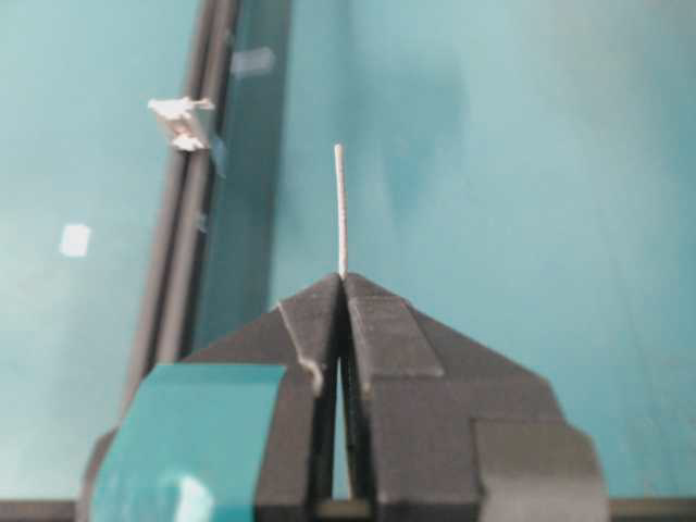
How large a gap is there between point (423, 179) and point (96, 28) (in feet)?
0.817

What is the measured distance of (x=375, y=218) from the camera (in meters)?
0.361

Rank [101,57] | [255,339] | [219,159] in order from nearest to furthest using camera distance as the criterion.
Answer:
[255,339], [219,159], [101,57]

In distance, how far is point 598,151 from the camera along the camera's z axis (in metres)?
0.372

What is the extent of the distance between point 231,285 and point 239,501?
0.938 ft

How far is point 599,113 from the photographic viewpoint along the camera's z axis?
387 mm

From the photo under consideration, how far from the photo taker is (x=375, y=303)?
12.0 cm

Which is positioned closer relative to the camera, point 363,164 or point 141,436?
point 141,436

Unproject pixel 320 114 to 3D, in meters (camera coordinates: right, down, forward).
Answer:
(-0.013, -0.090, 0.404)

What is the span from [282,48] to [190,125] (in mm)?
129

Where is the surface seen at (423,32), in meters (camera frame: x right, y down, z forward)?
(0.049, -0.147, 0.435)

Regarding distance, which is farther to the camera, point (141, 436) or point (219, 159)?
point (219, 159)

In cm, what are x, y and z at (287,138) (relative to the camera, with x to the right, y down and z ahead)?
(-3.1, -7.4, 39.7)

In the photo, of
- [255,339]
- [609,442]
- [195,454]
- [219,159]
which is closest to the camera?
[195,454]

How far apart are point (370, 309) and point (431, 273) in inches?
8.93

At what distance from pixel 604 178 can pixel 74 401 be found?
0.279 metres

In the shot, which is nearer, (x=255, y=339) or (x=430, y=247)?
(x=255, y=339)

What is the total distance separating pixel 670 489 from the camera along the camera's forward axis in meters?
0.275

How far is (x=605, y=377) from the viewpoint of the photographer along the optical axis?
30.3cm

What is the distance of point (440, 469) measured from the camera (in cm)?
6.9

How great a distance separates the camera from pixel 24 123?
42.0 cm

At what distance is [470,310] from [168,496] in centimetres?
27.3

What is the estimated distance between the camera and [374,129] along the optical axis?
395 millimetres
